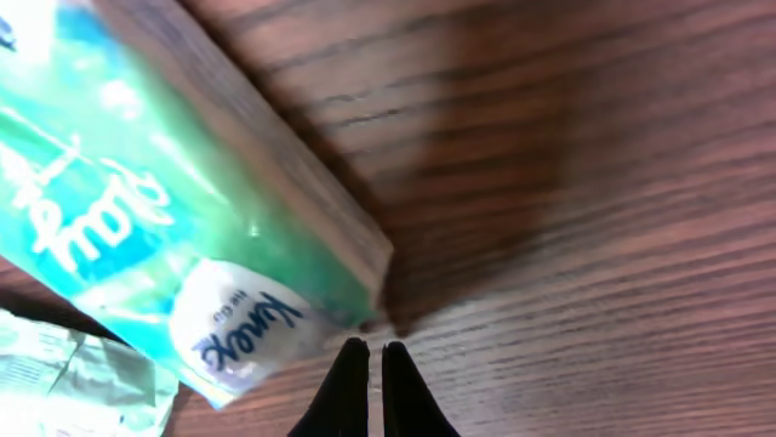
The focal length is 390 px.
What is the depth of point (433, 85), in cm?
7.4
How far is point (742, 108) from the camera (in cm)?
6.9
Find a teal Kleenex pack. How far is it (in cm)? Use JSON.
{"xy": [158, 232], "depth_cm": 6.9}
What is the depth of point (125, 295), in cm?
7.4
